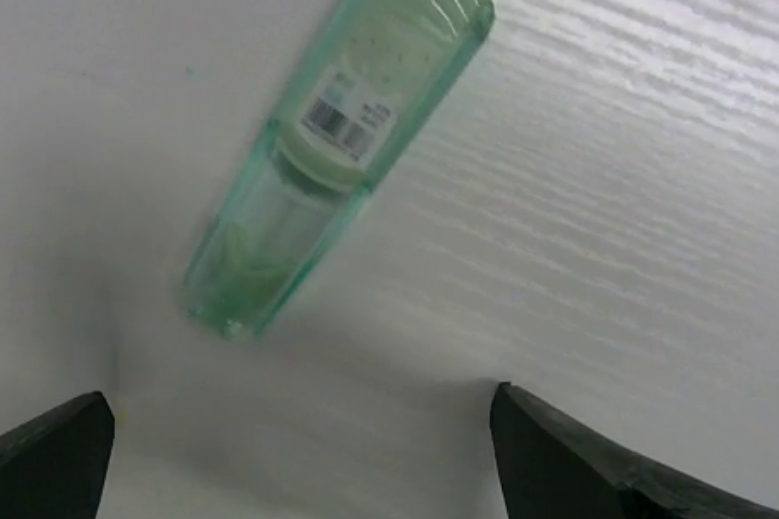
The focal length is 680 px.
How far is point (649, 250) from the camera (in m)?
0.140
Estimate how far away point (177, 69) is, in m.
0.138
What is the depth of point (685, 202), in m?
0.137
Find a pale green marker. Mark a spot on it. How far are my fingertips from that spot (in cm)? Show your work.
Where the fingertips would meet: pixel (299, 408), depth ≈ 14.9 cm
Pale green marker: pixel (413, 19), depth ≈ 13.3 cm
Forward = object depth − fingertip depth = 13.3 − 14.9 = -1.6 cm
Right of the fingertips ≈ 2.3 cm
Down from the fingertips ≈ -7.8 cm
Straight-line distance = √(forward² + right² + down²) = √((-1.6)² + 2.3² + (-7.8)²) = 8.3 cm
